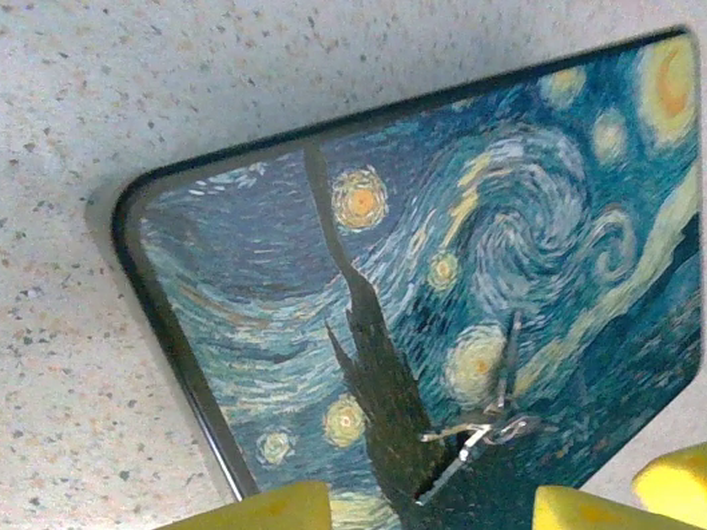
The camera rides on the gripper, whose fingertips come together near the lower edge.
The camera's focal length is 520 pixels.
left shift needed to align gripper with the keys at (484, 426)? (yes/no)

No.

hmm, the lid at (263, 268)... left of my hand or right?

left

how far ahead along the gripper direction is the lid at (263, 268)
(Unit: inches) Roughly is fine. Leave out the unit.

2

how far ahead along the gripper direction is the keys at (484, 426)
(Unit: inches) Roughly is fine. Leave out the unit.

3

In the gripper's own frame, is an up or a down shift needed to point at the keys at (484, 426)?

down

